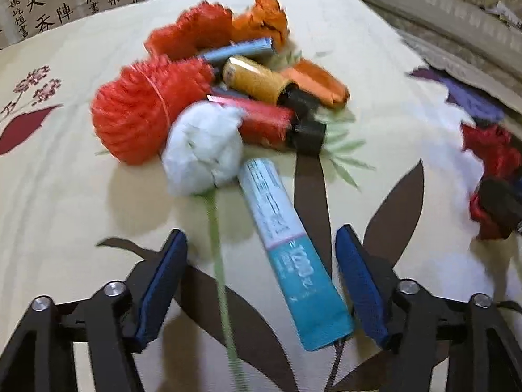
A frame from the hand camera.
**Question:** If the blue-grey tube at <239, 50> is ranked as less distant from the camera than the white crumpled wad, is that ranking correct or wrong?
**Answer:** Wrong.

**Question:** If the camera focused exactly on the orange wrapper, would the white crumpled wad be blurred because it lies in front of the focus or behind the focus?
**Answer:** In front of the focus.

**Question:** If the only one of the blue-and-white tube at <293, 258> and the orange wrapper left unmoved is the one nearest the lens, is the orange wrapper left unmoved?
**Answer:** No.

